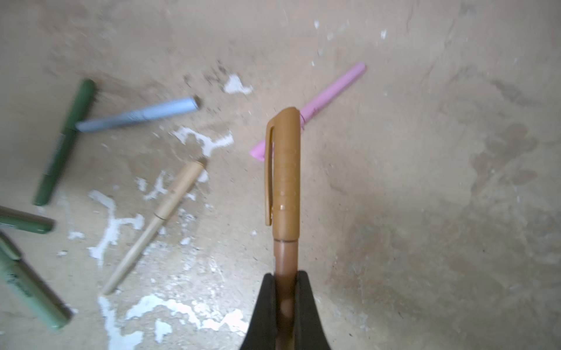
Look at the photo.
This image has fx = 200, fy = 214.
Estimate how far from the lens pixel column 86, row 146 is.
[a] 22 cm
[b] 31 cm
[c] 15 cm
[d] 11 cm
a
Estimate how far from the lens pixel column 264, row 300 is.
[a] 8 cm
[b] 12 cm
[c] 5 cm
a
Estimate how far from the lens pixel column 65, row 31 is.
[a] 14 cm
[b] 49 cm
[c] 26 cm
c
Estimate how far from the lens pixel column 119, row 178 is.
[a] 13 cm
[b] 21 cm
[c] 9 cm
b
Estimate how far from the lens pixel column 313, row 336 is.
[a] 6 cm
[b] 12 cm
a
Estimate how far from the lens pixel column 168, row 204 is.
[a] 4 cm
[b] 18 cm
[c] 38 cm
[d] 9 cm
b
